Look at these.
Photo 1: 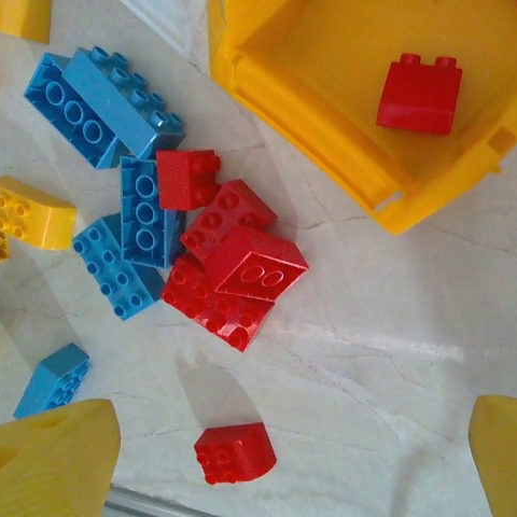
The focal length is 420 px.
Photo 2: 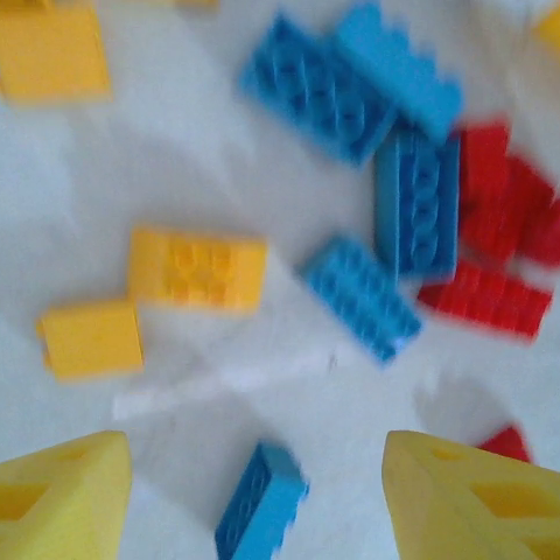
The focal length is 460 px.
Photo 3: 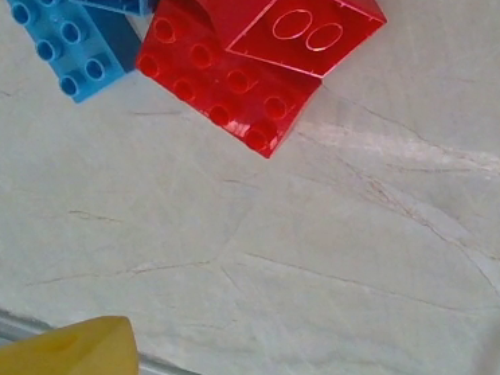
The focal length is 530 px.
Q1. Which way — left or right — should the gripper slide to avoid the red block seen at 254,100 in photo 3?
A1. right

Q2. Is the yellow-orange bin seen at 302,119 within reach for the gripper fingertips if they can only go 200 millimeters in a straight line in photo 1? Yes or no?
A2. yes

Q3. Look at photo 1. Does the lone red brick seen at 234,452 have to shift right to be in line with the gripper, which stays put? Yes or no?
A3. yes

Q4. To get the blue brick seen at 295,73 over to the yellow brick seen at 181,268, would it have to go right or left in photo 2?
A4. left

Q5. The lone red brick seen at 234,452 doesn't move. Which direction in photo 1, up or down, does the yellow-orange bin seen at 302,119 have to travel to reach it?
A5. down

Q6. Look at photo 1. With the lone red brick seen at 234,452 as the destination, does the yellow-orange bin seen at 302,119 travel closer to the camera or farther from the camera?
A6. farther

